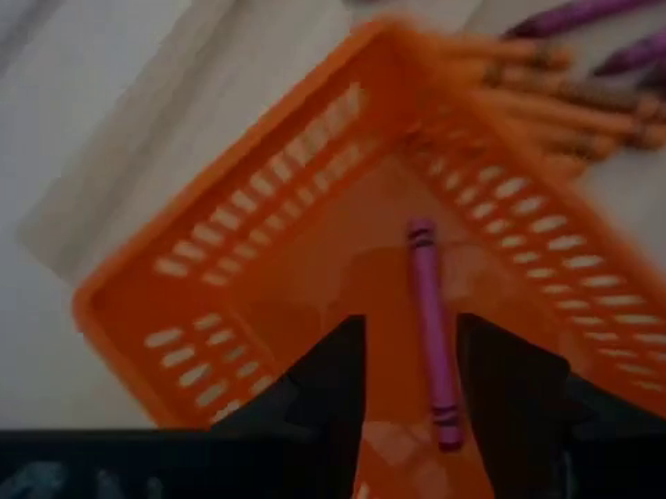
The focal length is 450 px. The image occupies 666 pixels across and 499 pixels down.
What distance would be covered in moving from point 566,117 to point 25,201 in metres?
0.206

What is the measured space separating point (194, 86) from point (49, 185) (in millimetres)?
68

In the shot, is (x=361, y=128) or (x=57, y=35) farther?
(x=57, y=35)

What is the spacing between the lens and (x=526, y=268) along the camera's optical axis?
0.153 meters

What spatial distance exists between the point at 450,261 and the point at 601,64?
3.68 inches

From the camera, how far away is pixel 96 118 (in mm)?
183

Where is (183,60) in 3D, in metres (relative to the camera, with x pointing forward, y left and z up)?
(0.181, 0.058, 0.074)

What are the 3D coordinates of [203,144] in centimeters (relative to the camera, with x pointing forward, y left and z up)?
(17.7, 4.9, 4.0)

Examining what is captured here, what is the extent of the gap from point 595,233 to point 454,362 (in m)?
0.070

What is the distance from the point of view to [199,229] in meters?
0.129

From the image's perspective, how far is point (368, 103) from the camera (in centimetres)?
13.3

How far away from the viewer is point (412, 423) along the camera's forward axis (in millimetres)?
158

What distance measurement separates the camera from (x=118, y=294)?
0.406ft

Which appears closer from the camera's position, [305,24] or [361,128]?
[361,128]

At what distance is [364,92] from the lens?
127 millimetres

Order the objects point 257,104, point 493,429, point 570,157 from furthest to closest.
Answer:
point 257,104 → point 570,157 → point 493,429

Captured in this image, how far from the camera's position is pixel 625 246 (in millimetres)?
102

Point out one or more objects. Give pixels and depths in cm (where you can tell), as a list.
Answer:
- single magenta crayon (434, 333): 15.5 cm
- orange rectangular mesh basket (276, 250)
